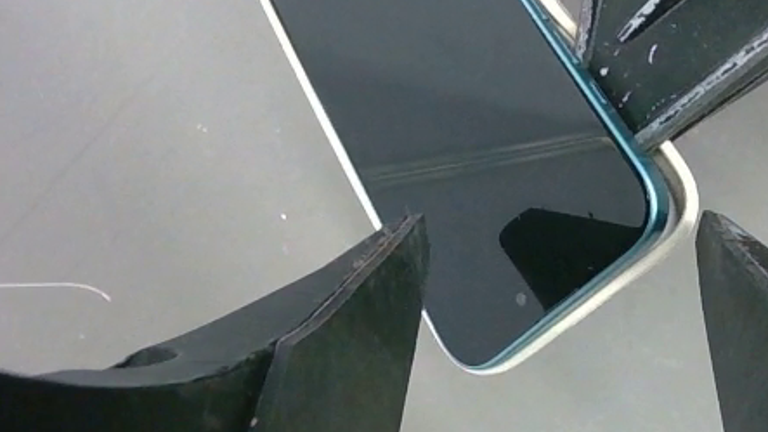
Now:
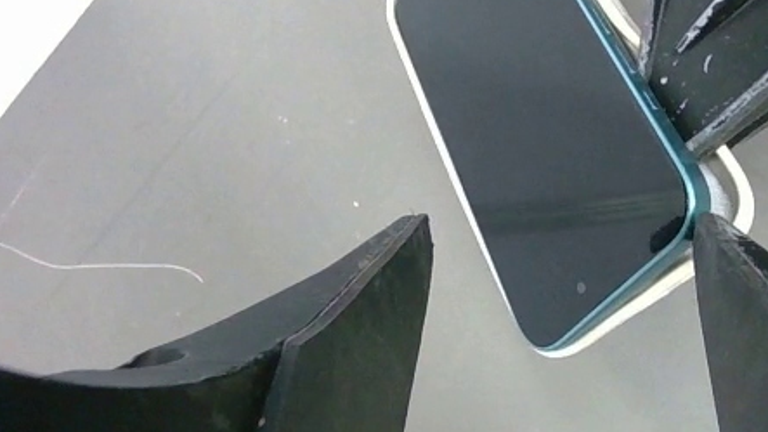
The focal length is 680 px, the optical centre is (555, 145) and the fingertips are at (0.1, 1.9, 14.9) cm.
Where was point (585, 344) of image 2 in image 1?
[518, 360]
